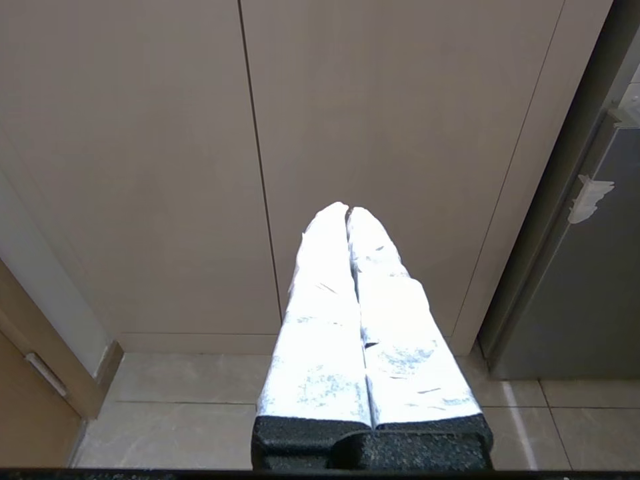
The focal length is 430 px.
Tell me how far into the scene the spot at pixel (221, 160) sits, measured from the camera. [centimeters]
78.1 cm
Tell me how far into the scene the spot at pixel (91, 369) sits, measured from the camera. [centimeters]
113.7 cm
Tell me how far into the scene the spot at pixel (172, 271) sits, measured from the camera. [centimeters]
100.7 cm
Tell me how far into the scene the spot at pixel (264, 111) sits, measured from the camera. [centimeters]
71.4 cm
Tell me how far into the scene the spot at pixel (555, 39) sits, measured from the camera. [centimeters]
64.1 cm
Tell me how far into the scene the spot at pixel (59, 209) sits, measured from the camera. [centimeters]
86.4 cm
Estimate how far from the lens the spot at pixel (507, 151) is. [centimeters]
77.8 cm
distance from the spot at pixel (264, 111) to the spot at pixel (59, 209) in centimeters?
48.5 cm
